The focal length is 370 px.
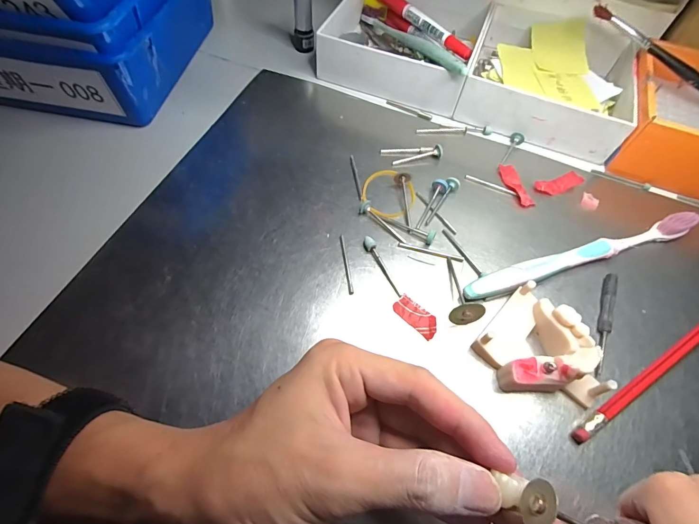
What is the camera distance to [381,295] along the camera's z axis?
23.2 centimetres

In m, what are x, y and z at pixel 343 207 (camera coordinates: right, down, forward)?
(-0.005, -0.039, 0.266)

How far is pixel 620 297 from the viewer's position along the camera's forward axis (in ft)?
0.795

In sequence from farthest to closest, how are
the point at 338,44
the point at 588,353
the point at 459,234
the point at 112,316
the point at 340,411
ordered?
the point at 338,44 → the point at 459,234 → the point at 112,316 → the point at 588,353 → the point at 340,411

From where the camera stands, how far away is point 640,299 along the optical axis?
0.796 feet

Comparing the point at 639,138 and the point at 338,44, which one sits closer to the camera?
the point at 639,138

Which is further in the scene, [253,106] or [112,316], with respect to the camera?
[253,106]

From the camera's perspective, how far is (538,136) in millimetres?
309

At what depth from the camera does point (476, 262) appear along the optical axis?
0.247m

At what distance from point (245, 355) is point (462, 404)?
0.401 ft

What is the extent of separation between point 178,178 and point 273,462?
225mm

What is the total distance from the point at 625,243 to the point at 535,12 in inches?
9.51

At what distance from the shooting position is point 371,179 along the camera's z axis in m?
0.281

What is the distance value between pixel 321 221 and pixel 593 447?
204 millimetres

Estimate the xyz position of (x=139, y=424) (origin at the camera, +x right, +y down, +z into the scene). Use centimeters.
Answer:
(-8.3, 6.4, 14.7)

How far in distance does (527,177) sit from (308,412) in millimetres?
248

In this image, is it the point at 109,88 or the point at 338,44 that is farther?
the point at 338,44

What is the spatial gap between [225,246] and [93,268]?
0.278 feet

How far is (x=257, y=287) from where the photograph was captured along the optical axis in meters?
0.231

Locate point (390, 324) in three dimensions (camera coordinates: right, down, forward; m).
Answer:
(0.024, 0.037, 0.223)

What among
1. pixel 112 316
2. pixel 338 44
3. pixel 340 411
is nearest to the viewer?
pixel 340 411

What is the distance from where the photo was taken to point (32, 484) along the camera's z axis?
127 millimetres

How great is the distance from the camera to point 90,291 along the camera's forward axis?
23.0cm
